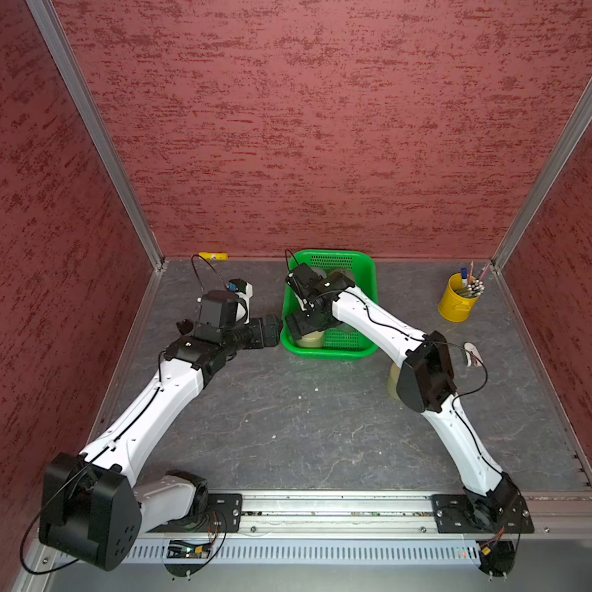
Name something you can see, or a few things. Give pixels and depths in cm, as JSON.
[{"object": "yellow metal pencil bucket", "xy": [454, 306], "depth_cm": 101.8}, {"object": "bundle of pencils", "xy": [471, 287], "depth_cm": 94.1}]
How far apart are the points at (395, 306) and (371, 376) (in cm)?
26.2
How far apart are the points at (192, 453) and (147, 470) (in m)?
0.40
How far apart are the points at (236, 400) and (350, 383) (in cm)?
30.0
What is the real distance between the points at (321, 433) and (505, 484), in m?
0.40
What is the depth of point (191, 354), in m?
0.57
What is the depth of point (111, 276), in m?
0.99
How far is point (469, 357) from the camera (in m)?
0.97
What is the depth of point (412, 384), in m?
0.60
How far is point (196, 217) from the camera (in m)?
1.14
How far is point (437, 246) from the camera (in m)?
1.24
